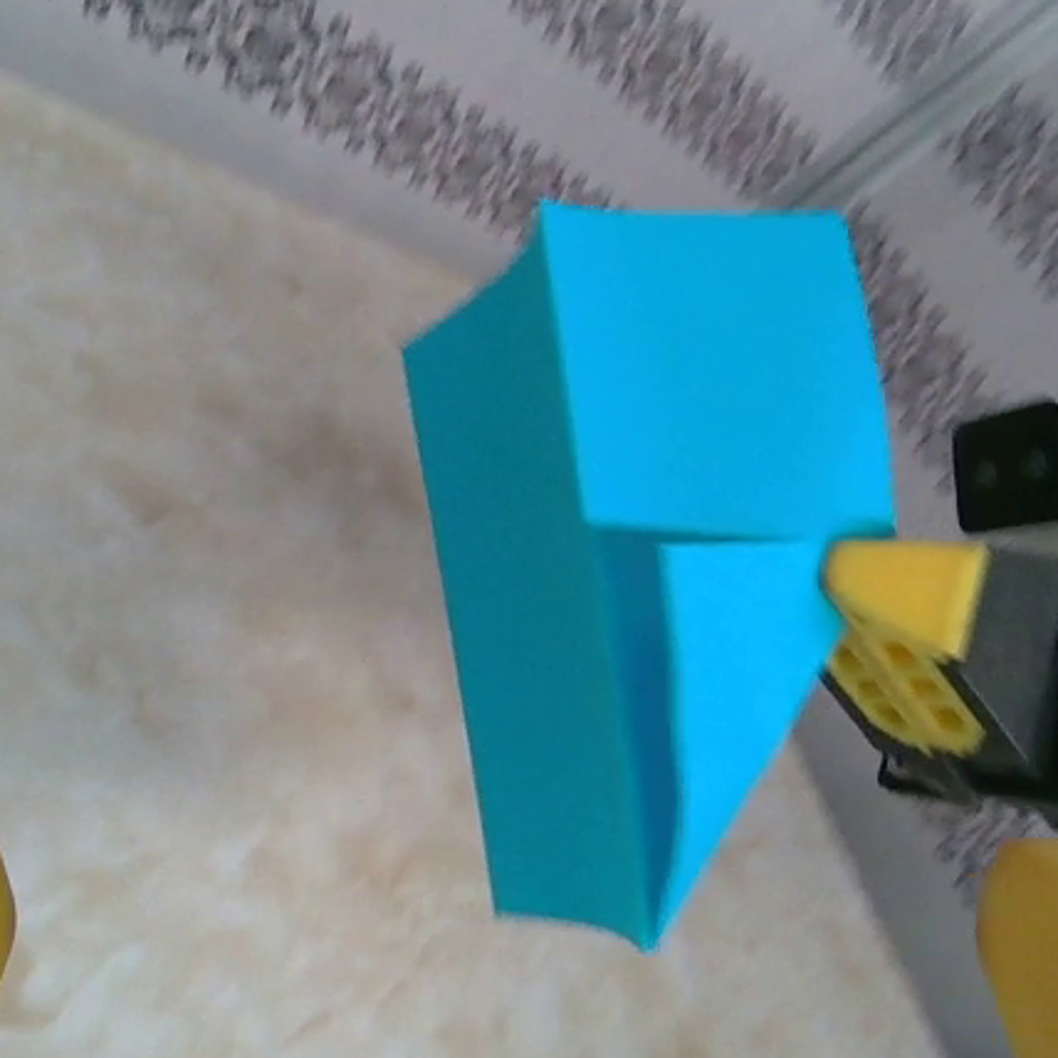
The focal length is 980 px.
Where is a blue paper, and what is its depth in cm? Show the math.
Pixel: (653, 421)
Endpoints: (615, 212), (719, 842)
Size in the image = √((719 - 615)² + (842 - 212)²) = 639 px
Actual size ≈ 16.7 cm
Distance from the camera = focal length · actual size / size in the image = 980 · 16.7 / 639 = 25.6 cm
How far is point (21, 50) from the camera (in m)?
0.49
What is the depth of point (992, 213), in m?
0.74
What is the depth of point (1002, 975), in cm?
9.2
